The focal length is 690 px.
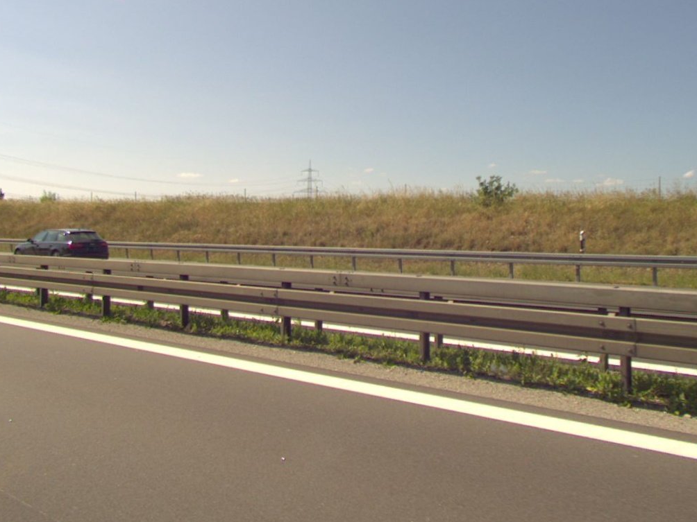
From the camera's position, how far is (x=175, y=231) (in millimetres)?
36545

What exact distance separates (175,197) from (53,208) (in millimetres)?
11782

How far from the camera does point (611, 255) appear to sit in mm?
19170

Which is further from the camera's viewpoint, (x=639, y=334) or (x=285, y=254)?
(x=285, y=254)

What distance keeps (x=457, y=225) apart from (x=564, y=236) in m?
4.62

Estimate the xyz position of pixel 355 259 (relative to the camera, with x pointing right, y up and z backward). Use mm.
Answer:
(267, 78, -27520)

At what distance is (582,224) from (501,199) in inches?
200

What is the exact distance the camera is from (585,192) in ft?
92.1

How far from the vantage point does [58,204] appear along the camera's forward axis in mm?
50096

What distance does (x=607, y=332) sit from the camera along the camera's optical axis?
591 cm

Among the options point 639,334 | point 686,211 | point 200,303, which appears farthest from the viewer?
point 686,211

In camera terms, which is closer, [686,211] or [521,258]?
[521,258]

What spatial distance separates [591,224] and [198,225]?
66.0ft

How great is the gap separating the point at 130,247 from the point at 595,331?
2019 centimetres

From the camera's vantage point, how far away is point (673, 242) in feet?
71.3

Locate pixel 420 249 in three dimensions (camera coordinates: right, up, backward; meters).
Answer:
(2.73, 0.44, -26.62)

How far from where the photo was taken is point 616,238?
22.8 meters

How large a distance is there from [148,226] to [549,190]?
864 inches

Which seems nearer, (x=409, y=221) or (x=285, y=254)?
(x=285, y=254)

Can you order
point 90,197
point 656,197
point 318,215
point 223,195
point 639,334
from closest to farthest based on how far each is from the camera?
point 639,334, point 656,197, point 318,215, point 223,195, point 90,197

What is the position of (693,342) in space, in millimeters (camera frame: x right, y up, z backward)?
(2649, -599, -5525)

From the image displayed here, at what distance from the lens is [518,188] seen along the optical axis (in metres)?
30.1

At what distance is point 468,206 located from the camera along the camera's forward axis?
27981 millimetres
